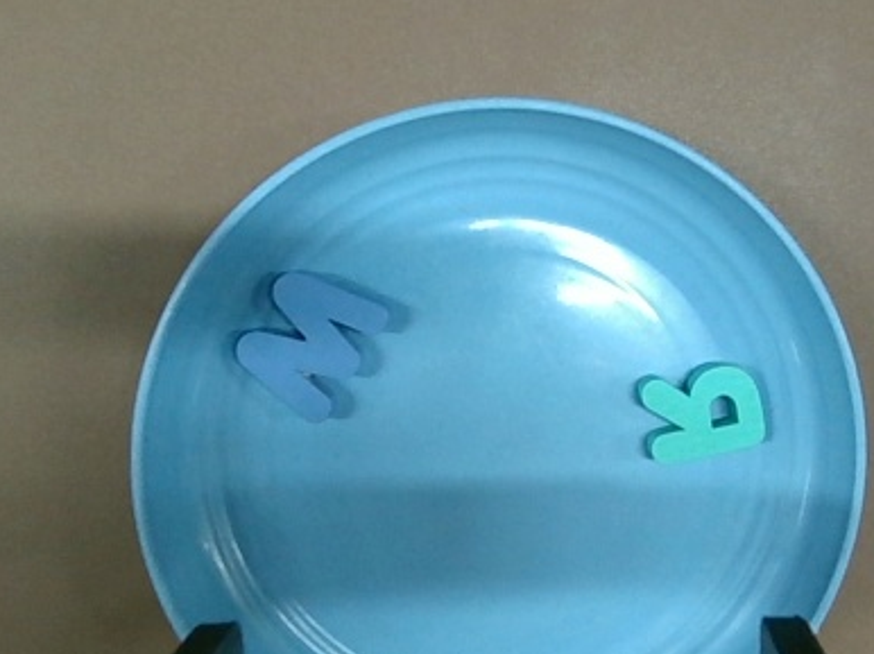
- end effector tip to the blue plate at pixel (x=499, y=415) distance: 9.6 centimeters
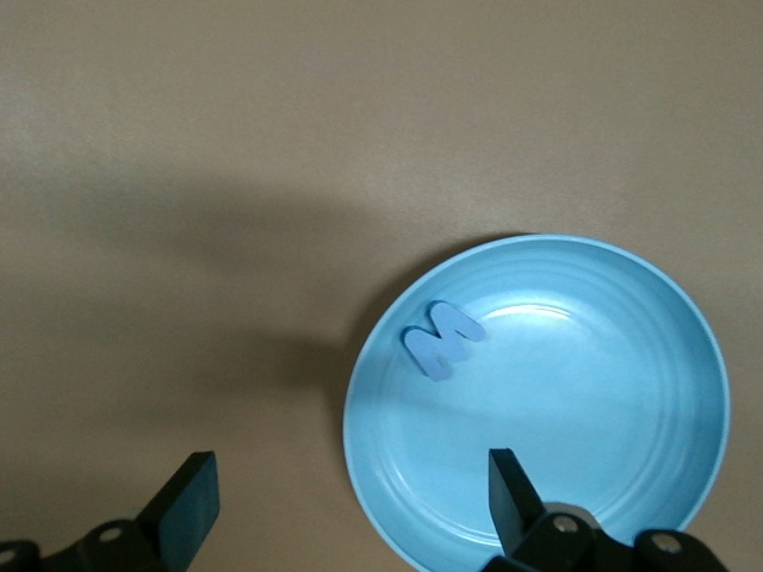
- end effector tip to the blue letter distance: 8.7 centimeters
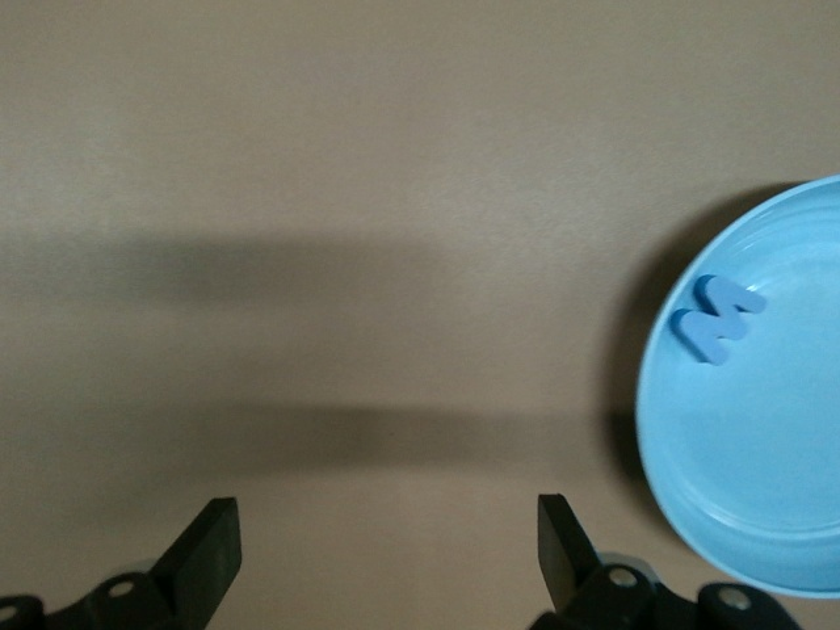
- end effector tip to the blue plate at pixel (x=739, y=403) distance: 18.6 centimeters
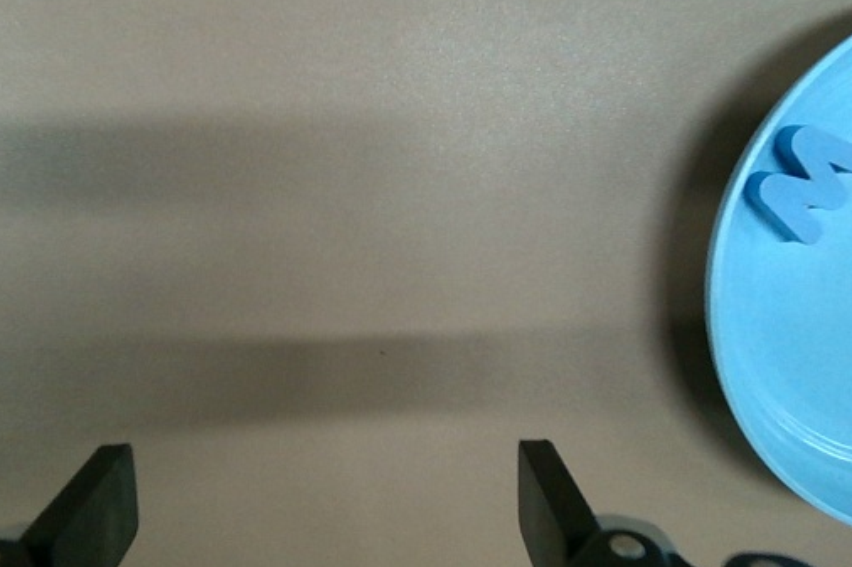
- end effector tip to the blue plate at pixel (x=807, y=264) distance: 19.1 centimeters
